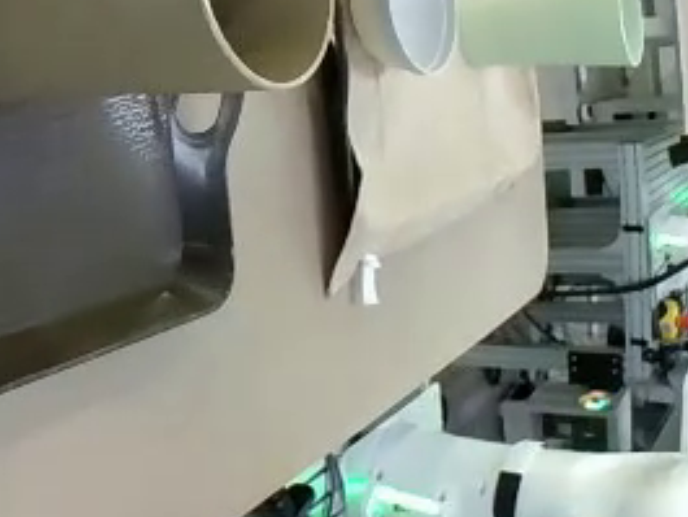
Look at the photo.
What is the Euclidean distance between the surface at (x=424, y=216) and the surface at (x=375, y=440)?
Around 347 millimetres
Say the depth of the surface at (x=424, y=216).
Around 776 millimetres
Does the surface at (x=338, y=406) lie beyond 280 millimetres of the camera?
Yes
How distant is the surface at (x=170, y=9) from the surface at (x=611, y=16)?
Around 560 millimetres
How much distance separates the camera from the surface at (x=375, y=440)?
Around 1030 millimetres
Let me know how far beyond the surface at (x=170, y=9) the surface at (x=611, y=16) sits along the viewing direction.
Around 463 millimetres
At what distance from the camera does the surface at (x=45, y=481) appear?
Around 459 millimetres
